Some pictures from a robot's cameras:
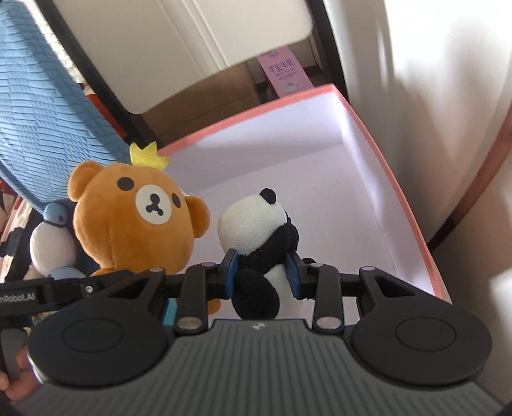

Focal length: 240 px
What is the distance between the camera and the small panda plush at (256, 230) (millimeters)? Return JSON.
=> {"estimate_mm": 127}
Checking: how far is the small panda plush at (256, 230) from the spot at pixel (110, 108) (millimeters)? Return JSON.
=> {"estimate_mm": 300}
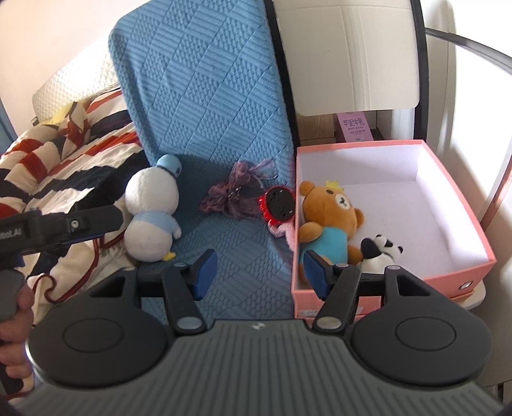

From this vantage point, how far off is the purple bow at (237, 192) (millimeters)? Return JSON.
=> {"estimate_mm": 540}
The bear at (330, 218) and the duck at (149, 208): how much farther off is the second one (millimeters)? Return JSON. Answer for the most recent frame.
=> {"estimate_mm": 88}
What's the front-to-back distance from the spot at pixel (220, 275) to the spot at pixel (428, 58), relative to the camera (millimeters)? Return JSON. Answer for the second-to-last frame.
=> {"estimate_mm": 91}
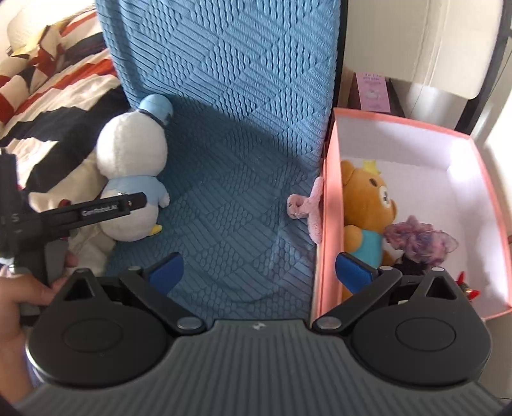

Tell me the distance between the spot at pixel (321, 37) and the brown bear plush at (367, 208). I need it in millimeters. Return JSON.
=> {"estimate_mm": 227}
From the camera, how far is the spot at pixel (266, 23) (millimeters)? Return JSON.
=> {"estimate_mm": 234}
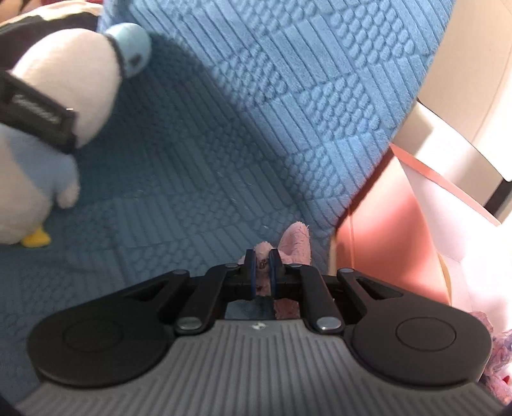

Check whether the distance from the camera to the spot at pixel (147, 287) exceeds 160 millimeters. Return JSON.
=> {"estimate": false}
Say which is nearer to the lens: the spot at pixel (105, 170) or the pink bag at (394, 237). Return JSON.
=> {"estimate": "pink bag at (394, 237)"}
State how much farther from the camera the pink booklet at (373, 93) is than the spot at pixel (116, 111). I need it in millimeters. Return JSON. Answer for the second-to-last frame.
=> {"estimate_mm": 528}
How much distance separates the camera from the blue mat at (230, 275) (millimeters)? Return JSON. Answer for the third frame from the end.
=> {"estimate_mm": 423}
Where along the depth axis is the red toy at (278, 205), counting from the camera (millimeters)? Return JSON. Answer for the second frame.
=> {"estimate_mm": 446}
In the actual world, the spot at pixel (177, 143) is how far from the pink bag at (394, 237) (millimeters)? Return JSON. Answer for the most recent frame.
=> {"estimate_mm": 248}
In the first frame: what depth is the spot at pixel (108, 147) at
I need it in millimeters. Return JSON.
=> {"estimate_mm": 277}
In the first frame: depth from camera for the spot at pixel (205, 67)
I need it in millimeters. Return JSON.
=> {"estimate_mm": 271}
